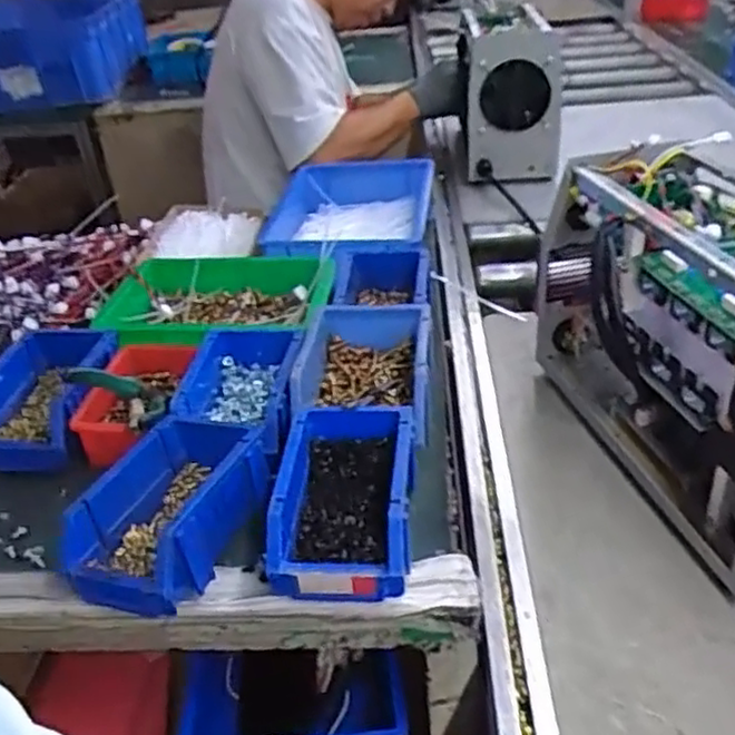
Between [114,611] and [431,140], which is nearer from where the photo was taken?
[114,611]

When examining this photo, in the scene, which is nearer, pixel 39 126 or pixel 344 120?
pixel 344 120

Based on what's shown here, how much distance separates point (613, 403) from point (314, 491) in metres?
0.300

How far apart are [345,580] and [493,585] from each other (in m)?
0.126

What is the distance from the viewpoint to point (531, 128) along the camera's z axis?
135.2cm

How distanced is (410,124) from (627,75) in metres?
1.053

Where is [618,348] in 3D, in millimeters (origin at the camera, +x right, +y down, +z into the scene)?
(228, -18, 706)

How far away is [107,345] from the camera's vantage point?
0.813m

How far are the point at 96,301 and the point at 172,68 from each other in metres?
1.786

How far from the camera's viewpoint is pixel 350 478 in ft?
2.163

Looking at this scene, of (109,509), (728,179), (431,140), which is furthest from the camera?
(431,140)

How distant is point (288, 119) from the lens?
146.0 centimetres

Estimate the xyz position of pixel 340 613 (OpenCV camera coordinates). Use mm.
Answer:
(-20, 180, 571)

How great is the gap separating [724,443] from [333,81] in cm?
133.4

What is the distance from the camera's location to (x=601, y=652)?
54.6cm

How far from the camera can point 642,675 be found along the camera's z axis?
0.531 metres

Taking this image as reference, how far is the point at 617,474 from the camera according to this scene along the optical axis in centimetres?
70.0

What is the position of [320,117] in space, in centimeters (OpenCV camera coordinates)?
(-8.7, -45.8, 142.1)

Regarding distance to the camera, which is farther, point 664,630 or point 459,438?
point 459,438

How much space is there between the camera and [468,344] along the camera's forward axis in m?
0.932

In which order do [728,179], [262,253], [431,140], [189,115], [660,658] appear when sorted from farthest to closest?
[189,115] → [431,140] → [262,253] → [728,179] → [660,658]

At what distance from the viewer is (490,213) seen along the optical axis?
1375 millimetres

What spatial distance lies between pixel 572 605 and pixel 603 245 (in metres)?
0.287
